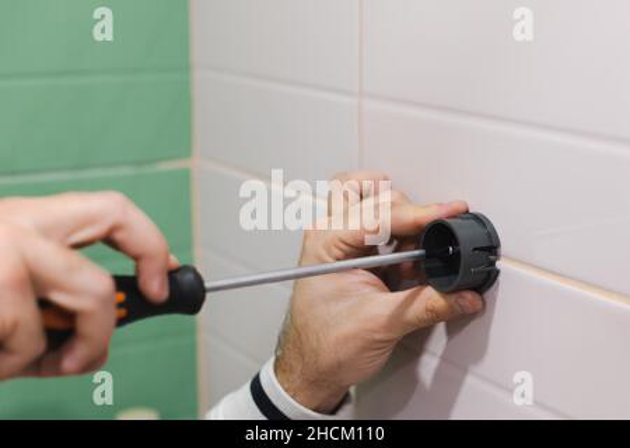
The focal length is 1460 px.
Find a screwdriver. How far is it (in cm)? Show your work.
Pixel: (196, 289)
Opposite edges: (45, 319), (451, 247)
Apparent size = √((451 - 45)² + (319 - 247)²) = 412 px
Real size ≈ 20.2 cm
Depth = focal length · real size / apparent size = 1460 · 20.2 / 412 = 71.6 cm
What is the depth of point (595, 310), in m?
0.770
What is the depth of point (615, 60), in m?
0.735
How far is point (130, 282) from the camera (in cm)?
71.8
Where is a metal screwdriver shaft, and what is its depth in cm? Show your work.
Pixel: (315, 270)
Opposite edges: (206, 287), (450, 248)
Apparent size = √((450 - 206)² + (287 - 248)²) = 247 px
Real size ≈ 13.0 cm
Depth = focal length · real size / apparent size = 1460 · 13.0 / 247 = 76.8 cm
